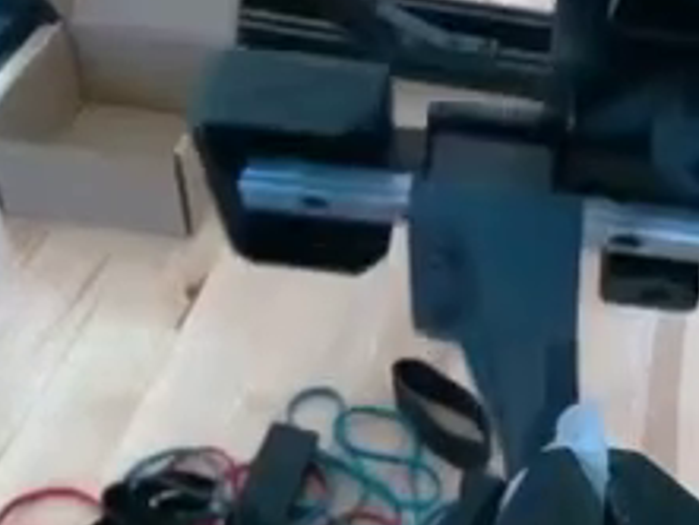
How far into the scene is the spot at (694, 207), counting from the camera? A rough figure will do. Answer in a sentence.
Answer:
From where the picture was taken, the spot at (694, 207) is about 19 cm away.
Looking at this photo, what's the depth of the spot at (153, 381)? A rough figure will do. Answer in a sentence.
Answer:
The camera is separated from the spot at (153, 381) by 47 cm.
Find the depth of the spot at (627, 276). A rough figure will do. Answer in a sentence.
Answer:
The picture puts the spot at (627, 276) at a depth of 20 cm.
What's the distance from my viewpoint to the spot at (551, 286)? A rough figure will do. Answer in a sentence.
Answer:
The spot at (551, 286) lies at roughly 17 cm from the camera.
